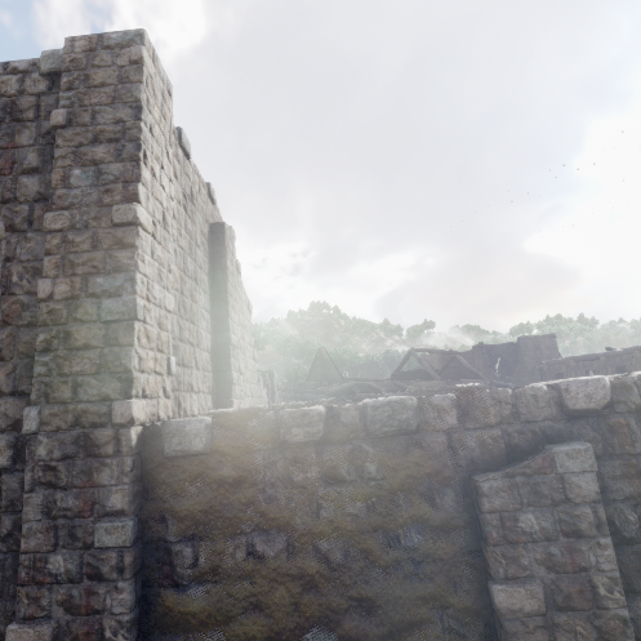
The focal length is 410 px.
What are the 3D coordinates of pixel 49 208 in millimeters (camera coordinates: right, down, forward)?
(-3807, -1574, 5514)

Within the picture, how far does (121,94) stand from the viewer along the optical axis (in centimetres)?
589

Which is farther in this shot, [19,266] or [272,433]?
[19,266]

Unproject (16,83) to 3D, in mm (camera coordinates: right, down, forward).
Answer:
(-4987, -3881, 6331)

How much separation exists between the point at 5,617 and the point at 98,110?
6726 millimetres

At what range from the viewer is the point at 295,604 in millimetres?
4853

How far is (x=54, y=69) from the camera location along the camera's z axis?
630 centimetres

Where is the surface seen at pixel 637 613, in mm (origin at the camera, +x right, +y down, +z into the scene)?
(3465, 3210, 4870)

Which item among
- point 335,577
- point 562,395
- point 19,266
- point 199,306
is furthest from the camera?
point 199,306

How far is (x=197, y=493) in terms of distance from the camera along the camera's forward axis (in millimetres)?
5097

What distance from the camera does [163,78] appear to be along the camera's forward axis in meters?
6.85

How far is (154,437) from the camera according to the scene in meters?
5.21

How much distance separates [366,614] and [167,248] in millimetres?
5666

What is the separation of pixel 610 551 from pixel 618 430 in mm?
1363

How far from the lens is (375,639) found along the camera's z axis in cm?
479

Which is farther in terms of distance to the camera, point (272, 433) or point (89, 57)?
point (89, 57)

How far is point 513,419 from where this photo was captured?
17.3 ft

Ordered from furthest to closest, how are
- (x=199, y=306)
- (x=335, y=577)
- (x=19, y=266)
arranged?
(x=199, y=306) → (x=19, y=266) → (x=335, y=577)

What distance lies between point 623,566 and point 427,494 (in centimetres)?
224

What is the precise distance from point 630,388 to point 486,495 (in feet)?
7.56

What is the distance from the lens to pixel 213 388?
9734 millimetres

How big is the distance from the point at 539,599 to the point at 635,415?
7.95ft

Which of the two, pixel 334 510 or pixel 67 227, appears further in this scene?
pixel 67 227
